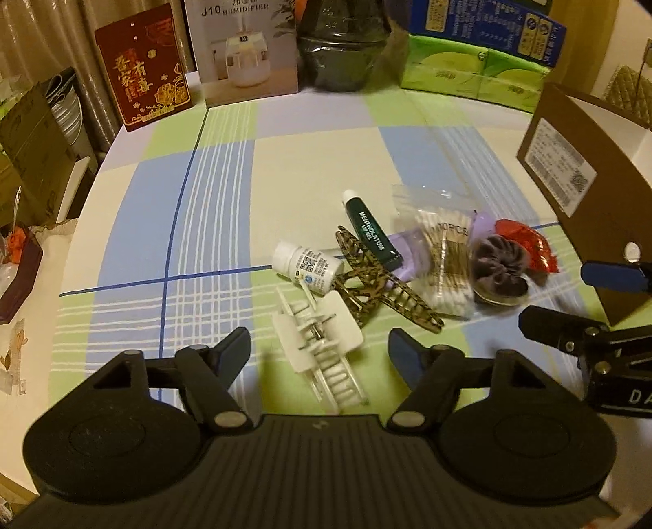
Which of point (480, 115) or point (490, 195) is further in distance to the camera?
point (480, 115)

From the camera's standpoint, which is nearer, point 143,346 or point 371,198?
point 143,346

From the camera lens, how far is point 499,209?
0.26 meters

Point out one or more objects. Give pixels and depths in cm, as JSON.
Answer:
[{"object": "white clip", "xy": [318, 346], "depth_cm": 14.8}]

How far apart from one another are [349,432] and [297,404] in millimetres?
123

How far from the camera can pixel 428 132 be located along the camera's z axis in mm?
321

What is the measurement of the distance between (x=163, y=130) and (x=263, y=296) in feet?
0.91

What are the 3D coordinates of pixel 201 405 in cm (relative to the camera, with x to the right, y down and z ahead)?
(-2.9, 3.6, 6.5)

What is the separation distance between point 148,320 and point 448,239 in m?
0.22

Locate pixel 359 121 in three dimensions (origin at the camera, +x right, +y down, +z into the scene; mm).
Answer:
(46, -162, 329)

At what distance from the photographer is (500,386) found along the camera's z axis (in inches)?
2.58

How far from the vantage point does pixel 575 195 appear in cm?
21.8

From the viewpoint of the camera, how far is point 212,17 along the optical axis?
250 mm

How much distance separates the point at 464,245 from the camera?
193 millimetres

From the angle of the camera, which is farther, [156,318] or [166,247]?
[166,247]

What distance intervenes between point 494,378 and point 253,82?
40.0 centimetres

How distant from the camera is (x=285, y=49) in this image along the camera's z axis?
0.31m

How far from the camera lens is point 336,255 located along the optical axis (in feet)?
0.75
